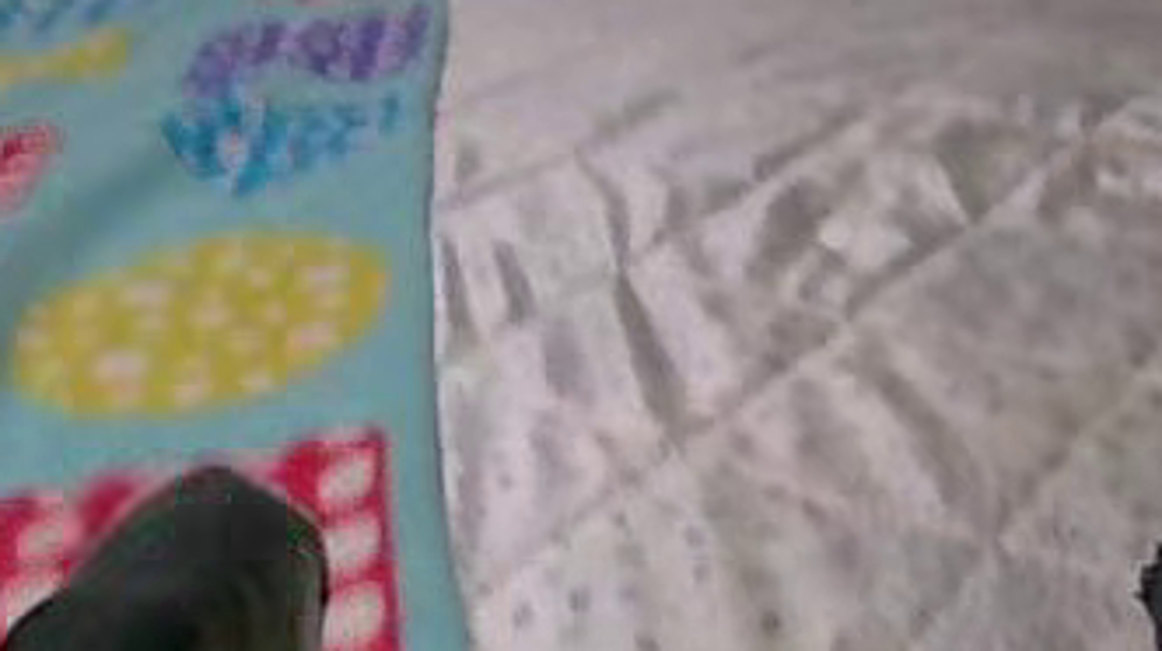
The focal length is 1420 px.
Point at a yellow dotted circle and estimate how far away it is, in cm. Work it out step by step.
Position in the image: (222, 320)
Opposite edges: (16, 371), (386, 279)
Apparent size = √((386 - 16)² + (371 - 279)²) = 381 px
True size ≈ 13.3 cm
Depth = focal length × true size / apparent size = 1420 × 13.3 / 381 = 49.6 cm
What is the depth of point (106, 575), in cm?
7.9
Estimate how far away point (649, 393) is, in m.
0.46
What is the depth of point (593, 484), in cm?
41.4
